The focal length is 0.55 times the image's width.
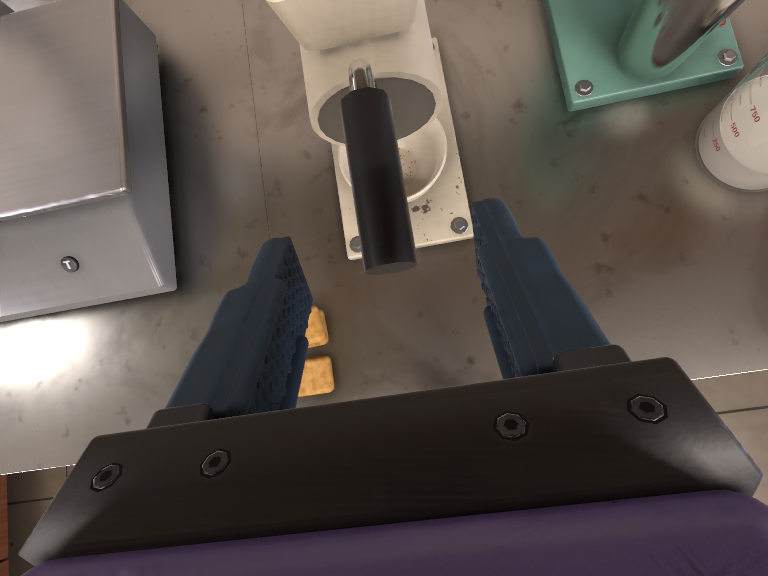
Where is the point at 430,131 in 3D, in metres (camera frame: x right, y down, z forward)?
(0.048, -0.162, 0.451)

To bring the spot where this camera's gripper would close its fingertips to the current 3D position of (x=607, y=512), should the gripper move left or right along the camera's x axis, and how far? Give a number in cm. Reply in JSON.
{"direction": "right", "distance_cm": 2.4}

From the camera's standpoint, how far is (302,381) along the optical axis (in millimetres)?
466

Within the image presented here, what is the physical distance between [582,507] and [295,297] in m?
0.107

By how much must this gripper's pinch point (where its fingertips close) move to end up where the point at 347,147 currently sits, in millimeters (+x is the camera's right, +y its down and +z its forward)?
(-17, -52, 44)

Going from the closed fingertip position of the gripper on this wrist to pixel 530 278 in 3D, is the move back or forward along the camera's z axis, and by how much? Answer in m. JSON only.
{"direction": "back", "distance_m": 0.052}

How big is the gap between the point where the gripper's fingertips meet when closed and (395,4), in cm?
15.3

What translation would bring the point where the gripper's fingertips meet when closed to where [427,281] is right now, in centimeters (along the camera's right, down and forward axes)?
(4.7, 0.5, 32.2)

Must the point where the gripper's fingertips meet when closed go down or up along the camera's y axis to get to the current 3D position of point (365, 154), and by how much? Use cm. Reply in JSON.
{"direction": "up", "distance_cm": 4.6}

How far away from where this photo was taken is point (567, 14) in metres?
0.472

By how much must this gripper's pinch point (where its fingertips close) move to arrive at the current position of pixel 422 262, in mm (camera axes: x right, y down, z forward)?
(42, -16, 326)

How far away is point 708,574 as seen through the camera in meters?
0.041

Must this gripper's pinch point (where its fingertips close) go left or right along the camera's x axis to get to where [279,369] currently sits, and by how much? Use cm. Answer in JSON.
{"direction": "left", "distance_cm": 3.0}

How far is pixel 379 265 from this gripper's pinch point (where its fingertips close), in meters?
0.028

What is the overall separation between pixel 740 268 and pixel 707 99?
0.183 m

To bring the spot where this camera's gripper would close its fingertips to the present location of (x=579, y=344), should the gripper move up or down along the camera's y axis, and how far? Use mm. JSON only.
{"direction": "down", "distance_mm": 23}

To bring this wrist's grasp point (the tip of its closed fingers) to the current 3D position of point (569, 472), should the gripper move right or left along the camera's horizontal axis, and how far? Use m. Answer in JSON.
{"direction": "right", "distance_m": 0.022}

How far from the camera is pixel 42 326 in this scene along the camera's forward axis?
1.747 ft

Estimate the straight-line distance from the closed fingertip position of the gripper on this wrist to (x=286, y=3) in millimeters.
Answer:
147

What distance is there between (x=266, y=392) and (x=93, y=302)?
496 mm
